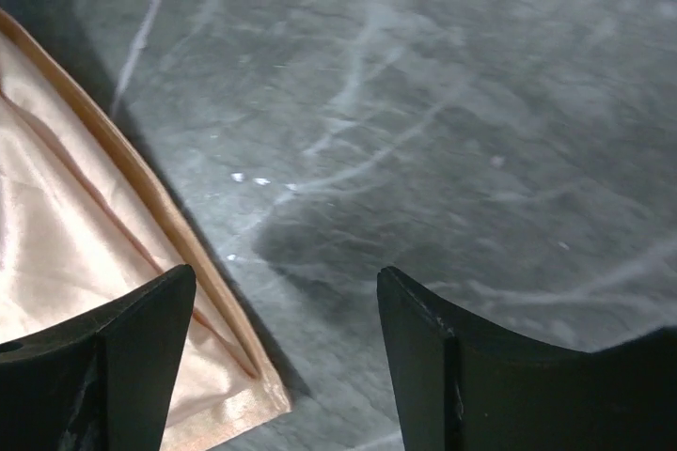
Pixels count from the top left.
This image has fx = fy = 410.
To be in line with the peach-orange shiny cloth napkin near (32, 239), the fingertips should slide 5.1 in to the left.
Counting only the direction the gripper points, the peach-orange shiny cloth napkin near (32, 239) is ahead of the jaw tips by 1.7 in.
